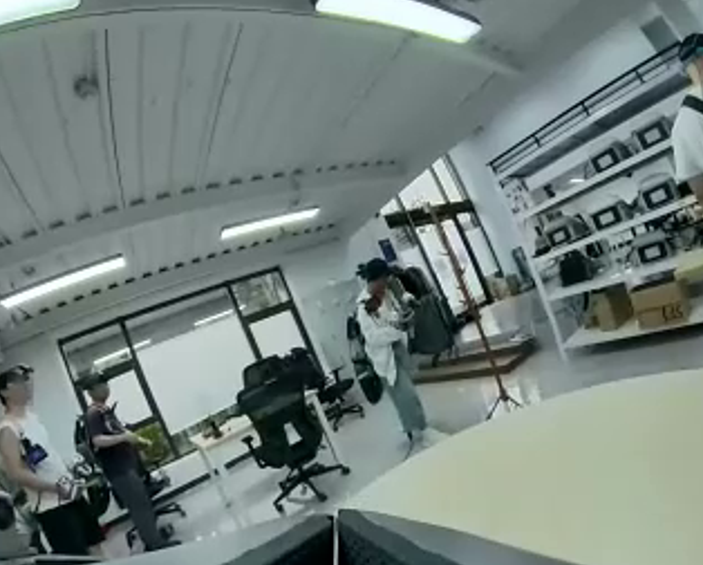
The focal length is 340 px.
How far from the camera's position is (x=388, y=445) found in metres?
2.817

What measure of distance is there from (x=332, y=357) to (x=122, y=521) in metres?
3.724

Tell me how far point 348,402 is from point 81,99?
437.1 centimetres

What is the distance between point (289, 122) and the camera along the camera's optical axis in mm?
2861

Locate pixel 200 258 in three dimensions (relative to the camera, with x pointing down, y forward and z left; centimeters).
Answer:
(-37.7, 458.7, 212.8)

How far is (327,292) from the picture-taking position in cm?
523.3

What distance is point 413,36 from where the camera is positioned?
2247 mm

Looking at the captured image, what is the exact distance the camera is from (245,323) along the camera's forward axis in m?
4.563

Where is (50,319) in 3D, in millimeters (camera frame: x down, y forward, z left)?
(327, 3475, 3887)

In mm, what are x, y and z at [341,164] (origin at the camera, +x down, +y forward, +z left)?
(-1415, 4061, 114)

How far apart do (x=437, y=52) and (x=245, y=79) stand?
5.340 feet

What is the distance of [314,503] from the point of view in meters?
2.209

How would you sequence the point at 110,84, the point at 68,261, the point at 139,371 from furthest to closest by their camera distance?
the point at 139,371
the point at 68,261
the point at 110,84

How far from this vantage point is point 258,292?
4791 mm

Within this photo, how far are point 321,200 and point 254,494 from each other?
12.187 ft

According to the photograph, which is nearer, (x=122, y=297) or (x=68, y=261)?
(x=68, y=261)

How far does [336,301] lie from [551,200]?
3339 mm

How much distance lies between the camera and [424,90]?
321.7cm

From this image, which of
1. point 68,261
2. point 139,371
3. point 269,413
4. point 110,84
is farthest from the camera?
point 139,371

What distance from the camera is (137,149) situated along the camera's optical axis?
2223 millimetres

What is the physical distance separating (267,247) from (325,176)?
1624 millimetres

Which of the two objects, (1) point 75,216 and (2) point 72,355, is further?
(2) point 72,355
